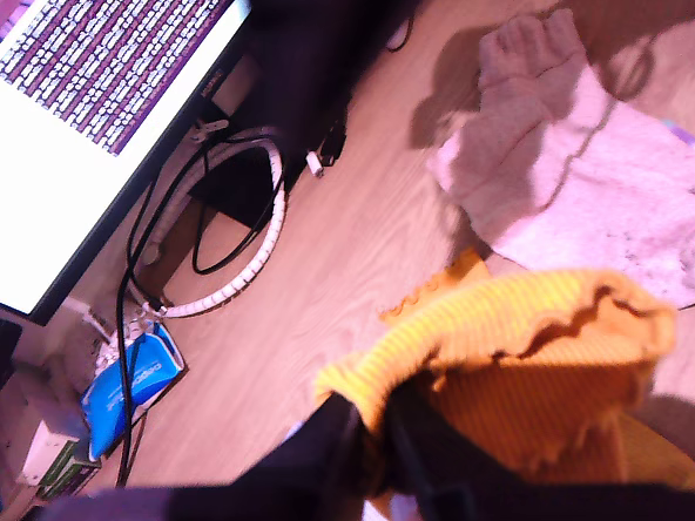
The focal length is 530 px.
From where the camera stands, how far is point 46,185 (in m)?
0.45

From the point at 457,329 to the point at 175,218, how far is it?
1.909ft

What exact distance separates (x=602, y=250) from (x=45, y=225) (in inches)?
17.13

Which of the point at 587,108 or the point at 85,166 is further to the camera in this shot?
the point at 85,166

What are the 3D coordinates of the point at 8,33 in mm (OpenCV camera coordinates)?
(-251, -169, 400)

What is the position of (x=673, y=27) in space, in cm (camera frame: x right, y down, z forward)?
(24.2, -17.3, 39.3)

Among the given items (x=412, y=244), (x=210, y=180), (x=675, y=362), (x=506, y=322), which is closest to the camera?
(x=506, y=322)

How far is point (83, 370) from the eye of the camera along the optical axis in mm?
576

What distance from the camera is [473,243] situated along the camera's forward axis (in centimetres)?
40.2

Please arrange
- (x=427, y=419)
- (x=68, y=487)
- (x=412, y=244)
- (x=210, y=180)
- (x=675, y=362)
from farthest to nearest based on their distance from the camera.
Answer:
1. (x=210, y=180)
2. (x=68, y=487)
3. (x=412, y=244)
4. (x=675, y=362)
5. (x=427, y=419)

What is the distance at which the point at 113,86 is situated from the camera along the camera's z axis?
45.8 centimetres

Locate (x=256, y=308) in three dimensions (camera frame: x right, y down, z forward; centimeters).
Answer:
(-8.6, 4.5, 50.1)

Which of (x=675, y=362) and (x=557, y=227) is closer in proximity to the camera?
(x=675, y=362)

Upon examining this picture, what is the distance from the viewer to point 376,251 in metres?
0.45

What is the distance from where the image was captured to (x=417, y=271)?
16.47 inches

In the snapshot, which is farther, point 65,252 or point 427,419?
point 65,252

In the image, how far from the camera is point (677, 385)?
28.7 cm

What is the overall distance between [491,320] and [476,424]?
0.03 metres

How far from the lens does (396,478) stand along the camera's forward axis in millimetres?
103

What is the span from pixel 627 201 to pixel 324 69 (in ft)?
0.75

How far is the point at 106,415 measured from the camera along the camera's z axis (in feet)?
1.66

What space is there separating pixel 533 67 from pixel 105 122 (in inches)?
14.25
